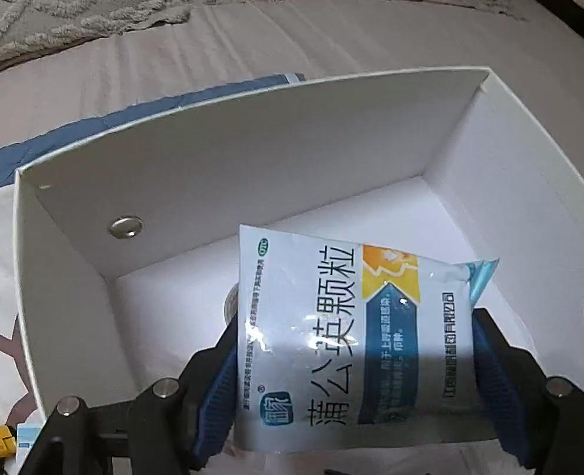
- How much more remote from the camera is the spot at (476, 255) than the open white box seen at (257, 148) (cm)? A rough figure will do. (Use "NOT_FOUND" if it's out of view.)
= 7
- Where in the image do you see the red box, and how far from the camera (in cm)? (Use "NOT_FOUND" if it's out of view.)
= NOT_FOUND
- More than 30 centimetres between the camera and the spot at (172, 283)? Reply YES or NO.
= NO
